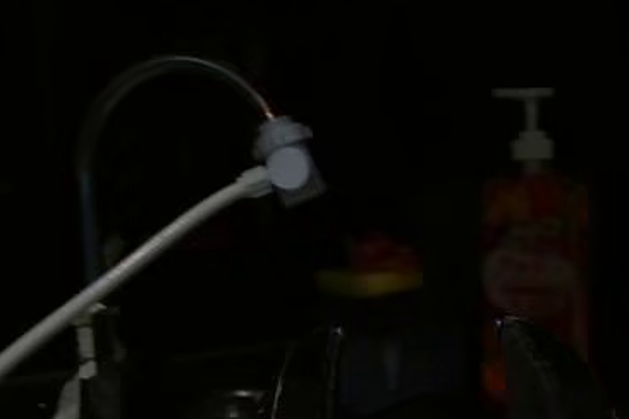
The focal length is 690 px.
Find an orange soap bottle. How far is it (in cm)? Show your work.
Position in the image: (533, 208)
Endpoints: (483, 244), (585, 244)
Size in pixels = 585 − 483 = 102 px
Physical size ≈ 8.6 cm
Distance from the camera = focal length × physical size ÷ size in pixels = 690 × 8.6 ÷ 102 = 58.2 cm
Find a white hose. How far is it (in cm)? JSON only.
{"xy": [251, 184], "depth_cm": 46.2}
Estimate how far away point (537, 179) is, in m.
0.585
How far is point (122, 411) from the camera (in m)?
0.535
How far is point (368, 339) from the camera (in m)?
0.620
